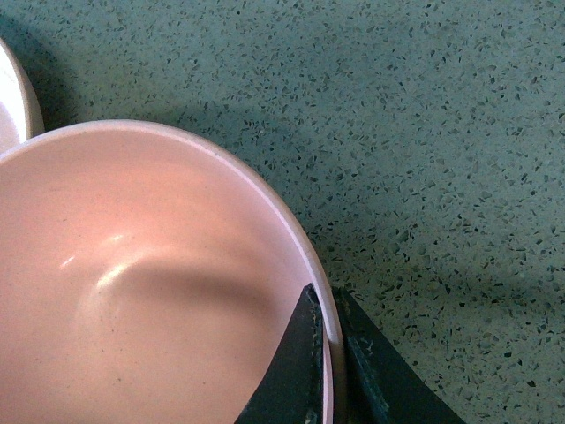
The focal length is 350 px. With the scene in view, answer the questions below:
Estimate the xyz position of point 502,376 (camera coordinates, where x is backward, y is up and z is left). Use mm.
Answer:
(-121, -56, -76)

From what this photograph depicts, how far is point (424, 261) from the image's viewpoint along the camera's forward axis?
0.133 m

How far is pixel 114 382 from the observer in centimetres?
13.5

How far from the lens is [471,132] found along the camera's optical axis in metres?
0.139

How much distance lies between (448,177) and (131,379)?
0.480 ft

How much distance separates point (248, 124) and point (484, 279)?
114 millimetres

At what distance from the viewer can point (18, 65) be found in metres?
0.160

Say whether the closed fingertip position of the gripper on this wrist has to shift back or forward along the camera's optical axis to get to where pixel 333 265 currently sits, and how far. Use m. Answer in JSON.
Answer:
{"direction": "forward", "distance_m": 0.039}

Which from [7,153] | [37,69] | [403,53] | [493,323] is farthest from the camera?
[37,69]

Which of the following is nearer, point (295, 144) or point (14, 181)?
point (14, 181)

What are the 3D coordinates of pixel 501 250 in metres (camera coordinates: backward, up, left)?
(-0.128, -0.013, -0.081)

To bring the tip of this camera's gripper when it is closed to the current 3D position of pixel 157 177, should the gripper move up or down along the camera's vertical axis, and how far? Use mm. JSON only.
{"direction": "up", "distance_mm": 35}

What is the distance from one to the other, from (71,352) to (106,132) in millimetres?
92

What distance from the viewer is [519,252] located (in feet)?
0.417

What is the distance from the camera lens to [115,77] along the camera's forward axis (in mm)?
178

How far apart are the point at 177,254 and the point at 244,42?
105mm

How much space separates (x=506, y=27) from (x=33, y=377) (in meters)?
0.231

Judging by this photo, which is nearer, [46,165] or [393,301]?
[46,165]

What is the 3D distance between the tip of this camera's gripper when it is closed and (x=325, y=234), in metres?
0.045

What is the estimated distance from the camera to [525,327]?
4.82 inches

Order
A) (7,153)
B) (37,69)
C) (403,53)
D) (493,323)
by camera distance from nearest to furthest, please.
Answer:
(7,153) < (493,323) < (403,53) < (37,69)

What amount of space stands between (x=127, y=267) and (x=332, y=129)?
102 mm

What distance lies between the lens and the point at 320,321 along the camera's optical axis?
83mm

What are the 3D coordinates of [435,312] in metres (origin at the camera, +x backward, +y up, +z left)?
(-0.129, -0.035, -0.056)

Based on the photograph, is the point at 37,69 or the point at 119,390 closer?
the point at 119,390

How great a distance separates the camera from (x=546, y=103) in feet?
0.444

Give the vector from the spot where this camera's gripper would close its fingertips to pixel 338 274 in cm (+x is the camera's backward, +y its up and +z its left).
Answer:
(-3.8, 0.0, -1.4)
